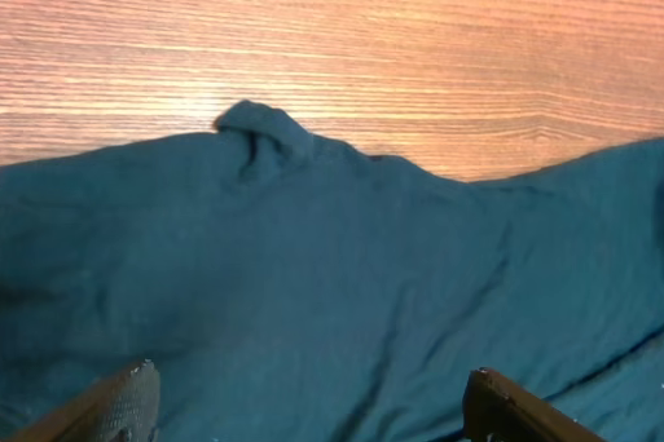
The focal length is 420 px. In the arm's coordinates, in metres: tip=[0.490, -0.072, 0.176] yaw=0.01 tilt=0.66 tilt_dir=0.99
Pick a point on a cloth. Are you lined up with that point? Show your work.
Cloth: at (317, 277)
Where the gripper would land, going straight down: (196, 307)
Error right in the image ≈ 0.082 m
Error up in the image ≈ 0.018 m
Image right, in the arm's axes = (cos(yaw), sin(yaw)) = (cos(0.01), sin(0.01)) = (1.000, 0.010)
Image up, in the arm's axes = (-sin(yaw), cos(yaw)) = (-0.010, 1.000)
Move = error right · image right + error up · image up = 0.082 · (1.000, 0.010) + 0.018 · (-0.010, 1.000) = (0.082, 0.019) m
New position = tip + move = (0.490, -0.072) + (0.082, 0.019) = (0.572, -0.053) m
Distance to move = √(0.082² + 0.019²) = 0.084 m
Lined up (within 0.02 m)? 0.084 ≥ 0.02, so no
